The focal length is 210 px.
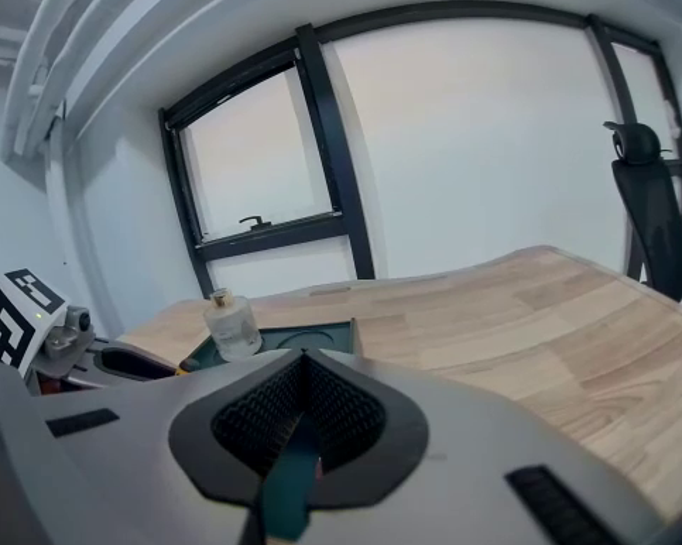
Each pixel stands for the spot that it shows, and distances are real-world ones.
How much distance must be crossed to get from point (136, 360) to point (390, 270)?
34.85 inches

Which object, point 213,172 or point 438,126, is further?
point 213,172

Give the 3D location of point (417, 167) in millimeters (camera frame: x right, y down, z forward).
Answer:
(309, -402, 763)

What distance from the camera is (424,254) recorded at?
2.902ft

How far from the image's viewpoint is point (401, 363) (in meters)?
0.306

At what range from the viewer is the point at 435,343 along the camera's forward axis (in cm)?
32.6

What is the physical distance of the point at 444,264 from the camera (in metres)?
0.886

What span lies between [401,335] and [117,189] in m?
1.296

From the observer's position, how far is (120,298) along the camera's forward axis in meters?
0.908

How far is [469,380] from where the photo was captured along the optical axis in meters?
0.244

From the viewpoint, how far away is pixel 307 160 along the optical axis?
0.802 metres

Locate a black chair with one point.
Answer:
[650,218]

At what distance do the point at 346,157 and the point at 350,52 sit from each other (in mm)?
484

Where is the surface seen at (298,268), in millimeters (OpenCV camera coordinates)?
(-193, -14, 963)

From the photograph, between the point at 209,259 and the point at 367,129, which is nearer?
the point at 367,129

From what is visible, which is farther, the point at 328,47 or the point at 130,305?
the point at 130,305

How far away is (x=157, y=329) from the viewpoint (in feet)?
1.694

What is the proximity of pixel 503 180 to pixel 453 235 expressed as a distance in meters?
0.310
